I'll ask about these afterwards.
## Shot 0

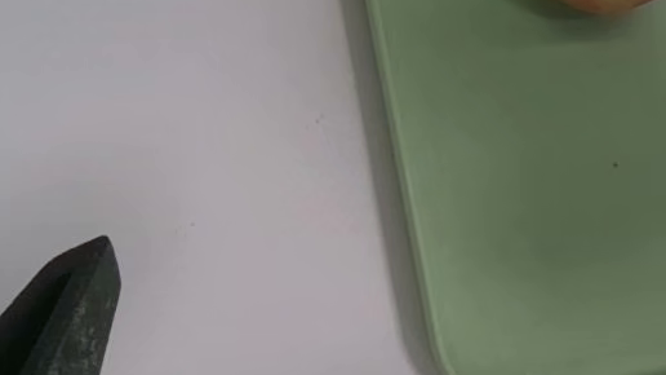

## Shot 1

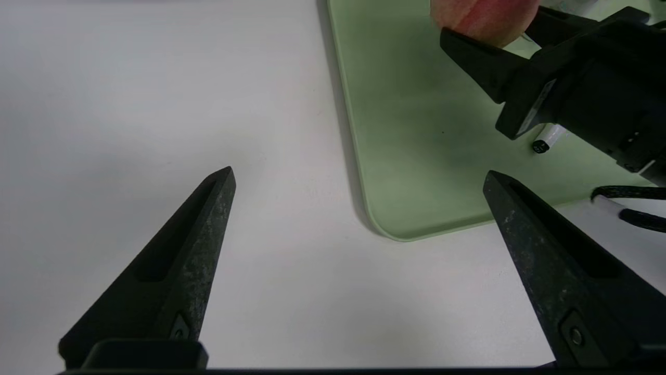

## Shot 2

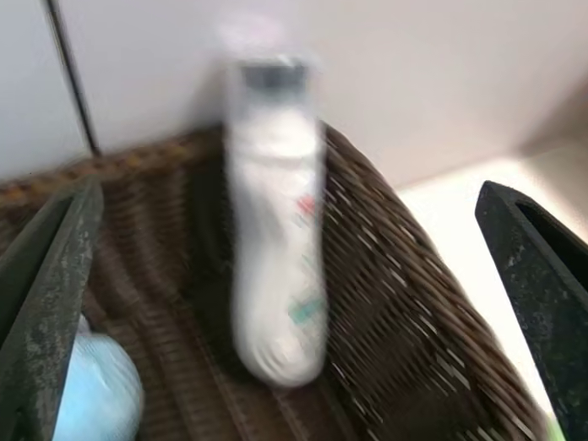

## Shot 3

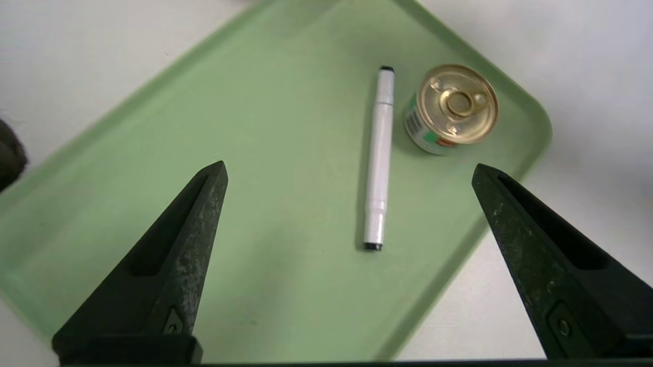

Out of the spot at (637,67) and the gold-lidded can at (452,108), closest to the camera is the gold-lidded can at (452,108).
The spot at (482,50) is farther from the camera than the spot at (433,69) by 5.7 cm.
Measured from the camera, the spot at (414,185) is 26.8 cm away.
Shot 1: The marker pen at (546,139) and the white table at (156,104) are 33.9 cm apart.
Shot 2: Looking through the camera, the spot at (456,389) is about 21.0 cm away.
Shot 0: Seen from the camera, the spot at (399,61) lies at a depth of 30.8 cm.
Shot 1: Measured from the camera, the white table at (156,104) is 25.5 cm away.
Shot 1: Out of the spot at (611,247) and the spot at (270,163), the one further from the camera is the spot at (611,247).
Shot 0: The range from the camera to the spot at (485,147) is 30.7 cm.
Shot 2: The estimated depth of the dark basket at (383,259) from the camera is 23.5 cm.
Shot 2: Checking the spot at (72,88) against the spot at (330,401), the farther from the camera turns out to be the spot at (330,401).
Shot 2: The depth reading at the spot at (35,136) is 22.1 cm.
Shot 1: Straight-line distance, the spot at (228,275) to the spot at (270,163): 9.2 cm.
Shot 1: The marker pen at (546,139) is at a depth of 31.0 cm.
